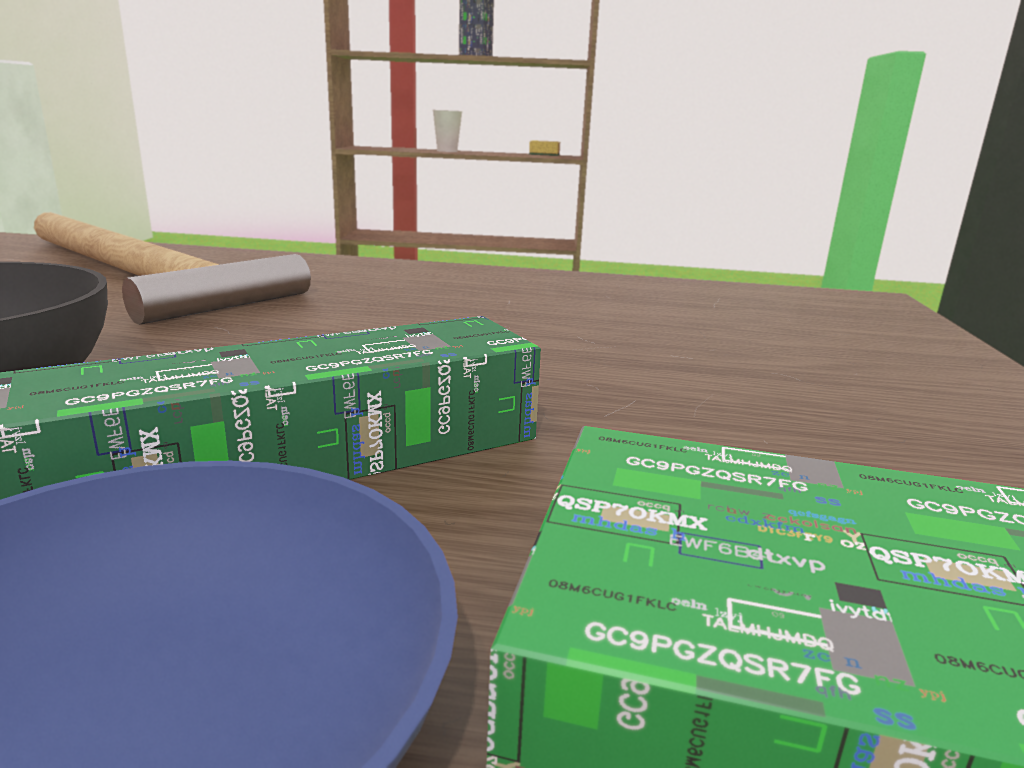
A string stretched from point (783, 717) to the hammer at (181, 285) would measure 15.5in.
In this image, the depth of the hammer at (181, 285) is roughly 16.1in.
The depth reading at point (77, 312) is 10.9in.
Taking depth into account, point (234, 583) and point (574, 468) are 3.7in apart.
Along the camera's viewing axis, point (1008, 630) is 5.5in out.
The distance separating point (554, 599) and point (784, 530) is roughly 2.5in.
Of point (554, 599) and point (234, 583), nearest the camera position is point (554, 599).
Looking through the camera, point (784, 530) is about 6.7in away.
